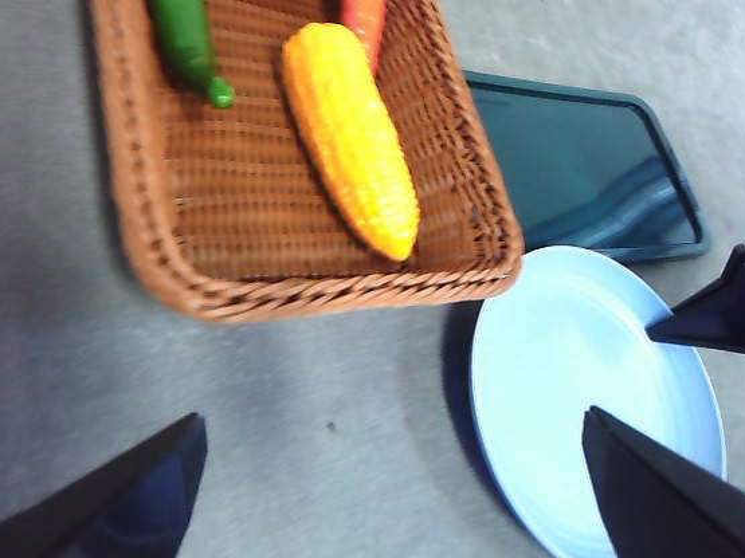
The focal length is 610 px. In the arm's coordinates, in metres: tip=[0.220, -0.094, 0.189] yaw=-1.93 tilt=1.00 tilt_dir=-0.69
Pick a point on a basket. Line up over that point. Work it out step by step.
Basket: pixel (160, 197)
Going straight down, the gripper lands at: (211, 553)
Error right in the image ≈ -0.054 m
Error up in the image ≈ 0.115 m
Image right, in the arm's axes = (cos(yaw), sin(yaw)) = (cos(-1.93), sin(-1.93)) = (-0.352, -0.936)
Image up, in the arm's axes = (-sin(yaw), cos(yaw)) = (0.936, -0.352)
Move = error right × image right + error up × image up = -0.054 × (-0.352, -0.936) + 0.115 × (0.936, -0.352) = (0.127, 0.010) m
Goal = tip + move = (0.220, -0.094) + (0.127, 0.010) = (0.347, -0.084) m
Length of the move = √(0.127² + 0.010²) = 0.127 m
Already lined up (within 0.02 m)? 0.127 ≥ 0.02, so no
